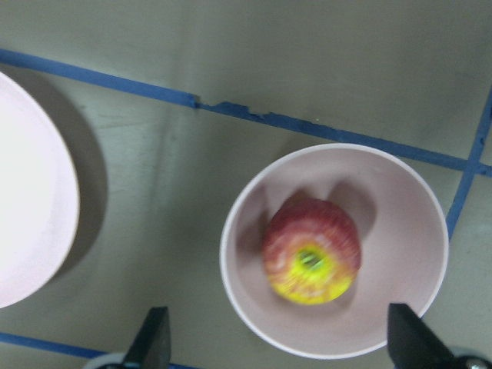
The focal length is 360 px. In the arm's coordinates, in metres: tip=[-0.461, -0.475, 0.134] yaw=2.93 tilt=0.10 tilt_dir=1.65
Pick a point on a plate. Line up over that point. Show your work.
Plate: at (40, 201)
Going straight down, the gripper lands at: (261, 235)
Offset right in the image ~ -0.174 m
Offset up in the image ~ 0.022 m
Image right, in the arm's axes = (cos(yaw), sin(yaw)) = (cos(2.93), sin(2.93)) = (-0.978, 0.210)
Image up, in the arm's axes = (-sin(yaw), cos(yaw)) = (-0.210, -0.978)
Move = offset right * image right + offset up * image up = -0.174 * (-0.978, 0.210) + 0.022 * (-0.210, -0.978) = (0.166, -0.058) m
Target = tip + move = (-0.461, -0.475) + (0.166, -0.058) = (-0.295, -0.533) m
Length of the move = sqrt(0.166**2 + (-0.058)**2) = 0.176 m
Lined up before the move (within 0.02 m)? 0.176 >= 0.02, so no
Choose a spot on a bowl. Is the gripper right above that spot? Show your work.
Bowl: at (393, 207)
Going straight down, the gripper lands at: (261, 235)
Offset right in the image ~ 0.102 m
Offset up in the image ~ 0.018 m
Image right, in the arm's axes = (cos(yaw), sin(yaw)) = (cos(2.93), sin(2.93)) = (-0.978, 0.210)
Image up, in the arm's axes = (-sin(yaw), cos(yaw)) = (-0.210, -0.978)
Move = offset right * image right + offset up * image up = 0.102 * (-0.978, 0.210) + 0.018 * (-0.210, -0.978) = (-0.104, 0.004) m
Target = tip + move = (-0.461, -0.475) + (-0.104, 0.004) = (-0.565, -0.471) m
Length of the move = sqrt((-0.104)**2 + 0.004**2) = 0.104 m
Lined up (within 0.02 m)? 0.104 >= 0.02, so no
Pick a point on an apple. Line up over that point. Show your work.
Apple: at (311, 245)
Going straight down, the gripper lands at: (261, 235)
Offset right in the image ~ 0.034 m
Offset up in the image ~ 0.000 m
Image right, in the arm's axes = (cos(yaw), sin(yaw)) = (cos(2.93), sin(2.93)) = (-0.978, 0.210)
Image up, in the arm's axes = (-sin(yaw), cos(yaw)) = (-0.210, -0.978)
Move = offset right * image right + offset up * image up = 0.034 * (-0.978, 0.210) + 0.000 * (-0.210, -0.978) = (-0.033, 0.007) m
Target = tip + move = (-0.461, -0.475) + (-0.033, 0.007) = (-0.494, -0.468) m
Length of the move = sqrt((-0.033)**2 + 0.007**2) = 0.034 m
Lined up before the move (within 0.02 m)? 0.034 >= 0.02, so no
